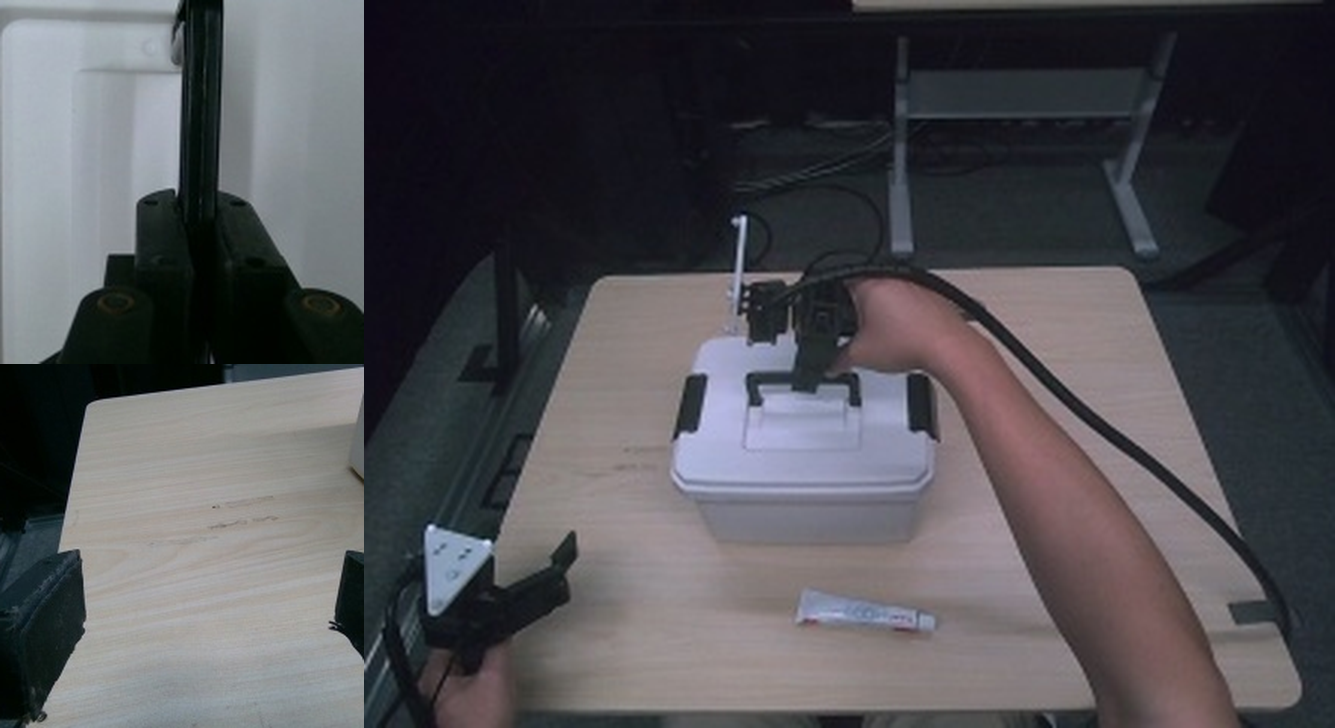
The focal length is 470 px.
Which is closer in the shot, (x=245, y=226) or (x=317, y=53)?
(x=245, y=226)

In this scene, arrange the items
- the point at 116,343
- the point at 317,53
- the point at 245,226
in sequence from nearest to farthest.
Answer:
the point at 116,343
the point at 245,226
the point at 317,53

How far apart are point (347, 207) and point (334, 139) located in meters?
0.022

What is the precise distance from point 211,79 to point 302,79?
0.200 ft

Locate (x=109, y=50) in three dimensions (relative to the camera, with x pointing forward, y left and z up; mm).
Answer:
(129, 20, 36)

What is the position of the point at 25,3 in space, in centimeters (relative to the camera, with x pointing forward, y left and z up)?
(12.7, 4.3, 4.9)

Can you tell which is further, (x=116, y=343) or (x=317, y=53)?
(x=317, y=53)

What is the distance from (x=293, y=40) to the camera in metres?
0.137

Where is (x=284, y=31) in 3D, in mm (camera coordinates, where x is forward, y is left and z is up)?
(136, -29, 42)

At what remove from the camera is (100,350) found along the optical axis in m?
0.060

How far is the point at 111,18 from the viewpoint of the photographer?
0.128m

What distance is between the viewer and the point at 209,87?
0.288ft

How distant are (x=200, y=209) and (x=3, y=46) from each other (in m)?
0.077

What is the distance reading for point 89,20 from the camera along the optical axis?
128 mm

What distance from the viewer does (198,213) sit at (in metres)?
0.091

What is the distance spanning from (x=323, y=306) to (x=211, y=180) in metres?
0.031

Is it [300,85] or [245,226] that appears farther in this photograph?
[300,85]

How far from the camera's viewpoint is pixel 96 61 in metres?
0.129

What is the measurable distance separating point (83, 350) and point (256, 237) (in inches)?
1.53

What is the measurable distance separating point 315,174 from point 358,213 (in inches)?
0.78

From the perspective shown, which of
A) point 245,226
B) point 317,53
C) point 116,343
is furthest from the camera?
point 317,53

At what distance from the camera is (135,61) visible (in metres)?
0.130

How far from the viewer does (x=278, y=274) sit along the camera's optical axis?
7.6cm
